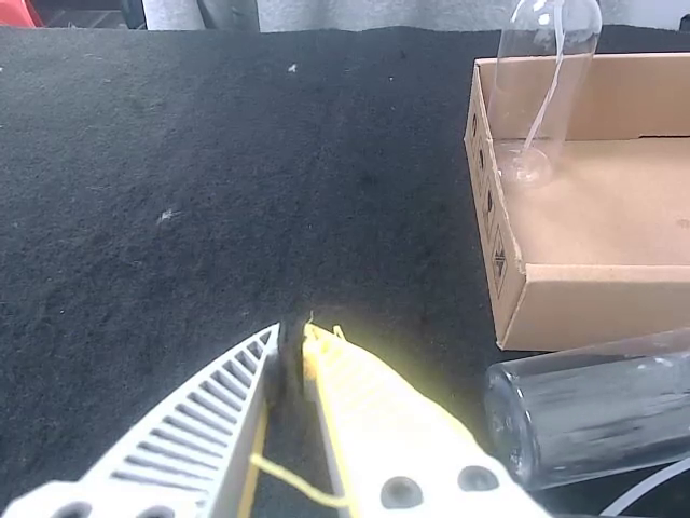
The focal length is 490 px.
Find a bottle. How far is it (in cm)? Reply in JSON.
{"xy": [535, 91], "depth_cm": 25.8}
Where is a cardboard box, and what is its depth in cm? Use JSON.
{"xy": [588, 248], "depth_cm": 24.8}
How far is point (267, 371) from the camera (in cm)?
11.8
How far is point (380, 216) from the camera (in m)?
0.274
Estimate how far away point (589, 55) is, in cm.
23.4
